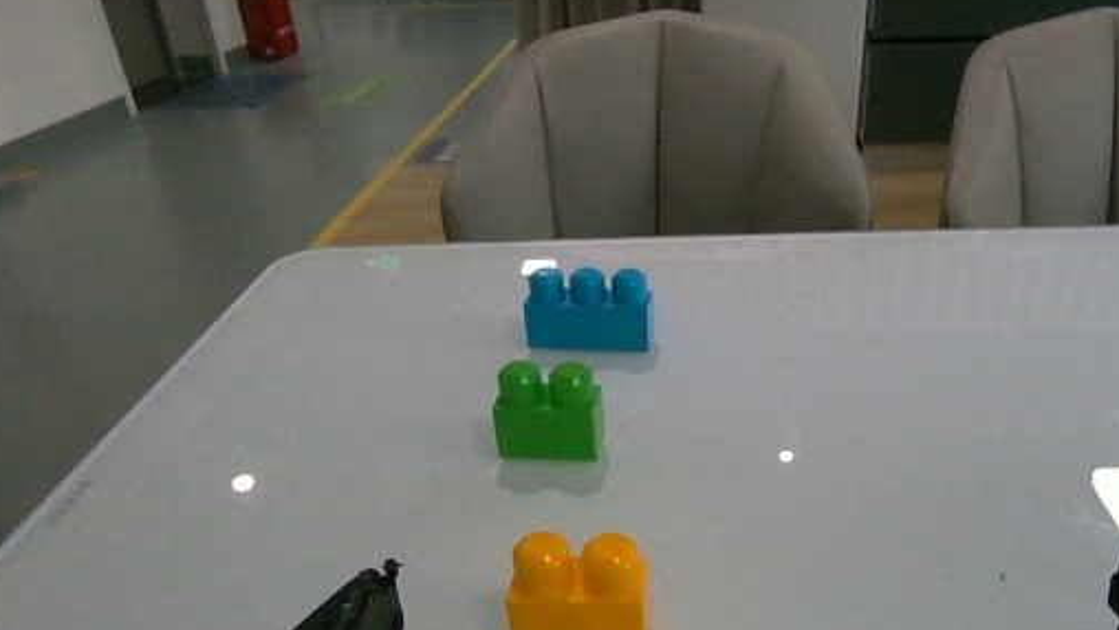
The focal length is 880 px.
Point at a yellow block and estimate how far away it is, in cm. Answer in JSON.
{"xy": [578, 595], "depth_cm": 40.2}
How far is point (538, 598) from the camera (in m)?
0.40
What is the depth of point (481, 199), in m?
0.98
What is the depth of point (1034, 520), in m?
0.50
